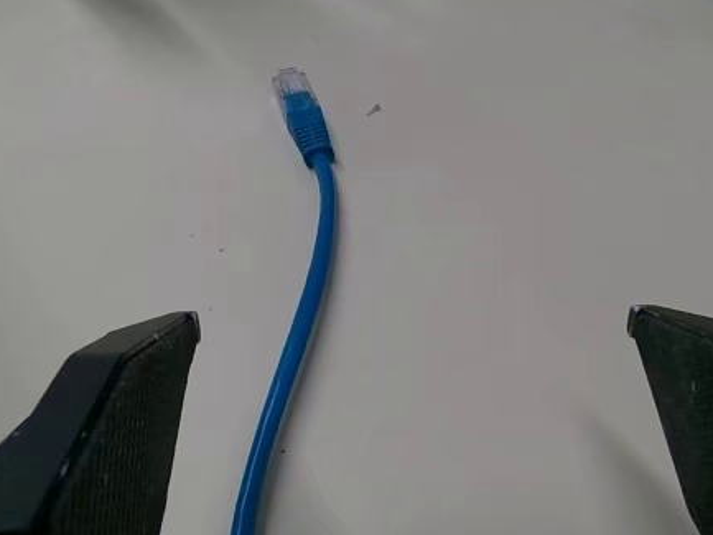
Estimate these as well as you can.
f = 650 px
**Question:** Distance of pixel column 147, row 10 from the lens?
[a] 555 mm
[b] 256 mm
[c] 1201 mm
[d] 118 mm
**Answer:** b

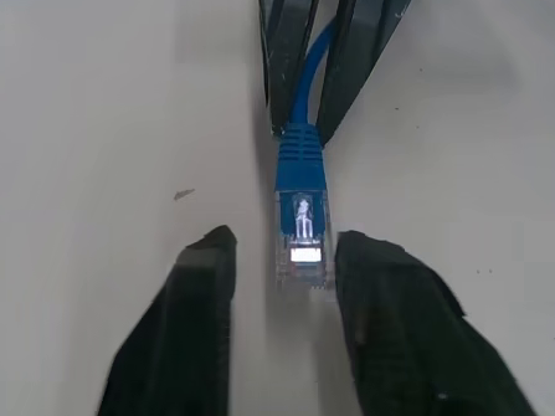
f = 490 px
**Question:** Distance of pixel column 379, row 415 from the lens?
[a] 41 mm
[b] 137 mm
[c] 22 mm
[d] 75 mm
**Answer:** d

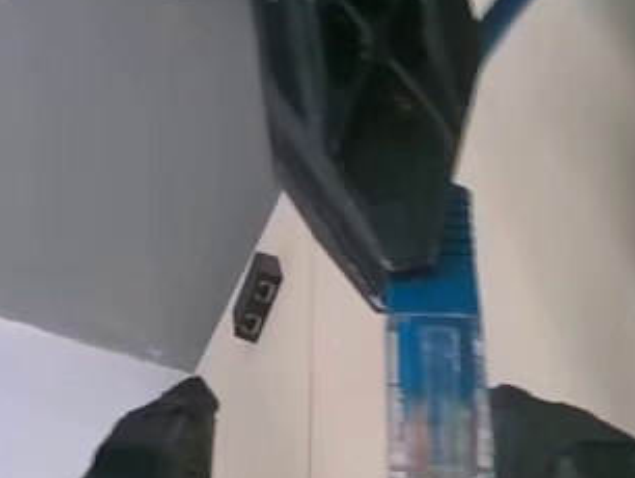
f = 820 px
**Question:** Distance of pixel column 144, row 366 from the lens?
[a] 881 mm
[b] 457 mm
[c] 237 mm
**Answer:** a

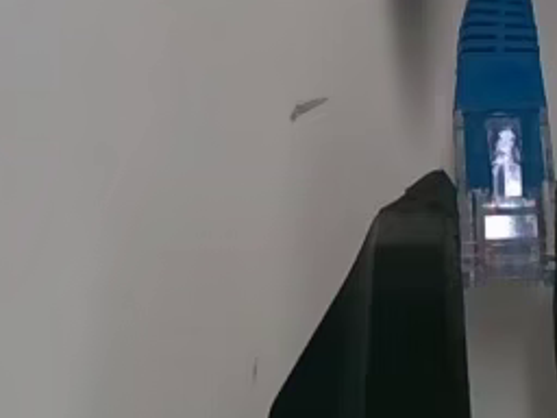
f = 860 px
**Question:** Distance of pixel column 460, row 382 from the lens?
[a] 33 mm
[b] 66 mm
[c] 132 mm
[d] 264 mm
**Answer:** b

